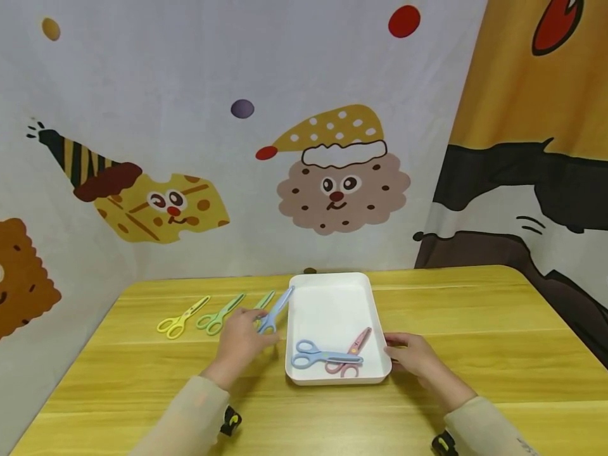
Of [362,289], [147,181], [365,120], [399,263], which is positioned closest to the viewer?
[365,120]

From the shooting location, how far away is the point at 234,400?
1.662 ft

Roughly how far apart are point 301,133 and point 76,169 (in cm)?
42.5

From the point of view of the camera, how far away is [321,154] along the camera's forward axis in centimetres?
54.5

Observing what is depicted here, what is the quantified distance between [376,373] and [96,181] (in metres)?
0.662

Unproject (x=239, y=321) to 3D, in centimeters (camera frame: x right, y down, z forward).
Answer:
(-11.1, 17.7, 51.0)

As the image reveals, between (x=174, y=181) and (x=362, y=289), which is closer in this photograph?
(x=174, y=181)

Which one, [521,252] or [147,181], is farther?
[521,252]

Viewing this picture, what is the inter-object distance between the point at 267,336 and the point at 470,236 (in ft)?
1.776

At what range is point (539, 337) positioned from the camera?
594 millimetres

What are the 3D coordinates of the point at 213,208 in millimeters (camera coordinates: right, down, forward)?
(-190, -46, 623)

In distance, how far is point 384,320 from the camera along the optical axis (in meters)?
0.650

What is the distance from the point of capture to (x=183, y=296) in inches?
28.64

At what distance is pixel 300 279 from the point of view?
71.4 centimetres

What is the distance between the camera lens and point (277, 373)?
0.553 meters

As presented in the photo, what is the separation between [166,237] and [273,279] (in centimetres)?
28.2

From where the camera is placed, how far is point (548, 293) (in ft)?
2.251

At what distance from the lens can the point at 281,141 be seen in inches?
20.60

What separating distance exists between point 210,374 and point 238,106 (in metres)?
0.453

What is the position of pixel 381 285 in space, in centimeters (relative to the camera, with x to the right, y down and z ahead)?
(19.6, 16.2, 75.1)

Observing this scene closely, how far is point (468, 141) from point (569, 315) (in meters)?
0.483

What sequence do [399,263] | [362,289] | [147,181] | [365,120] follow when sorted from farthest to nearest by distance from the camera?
[399,263] > [362,289] > [147,181] > [365,120]

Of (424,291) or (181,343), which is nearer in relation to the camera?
(181,343)
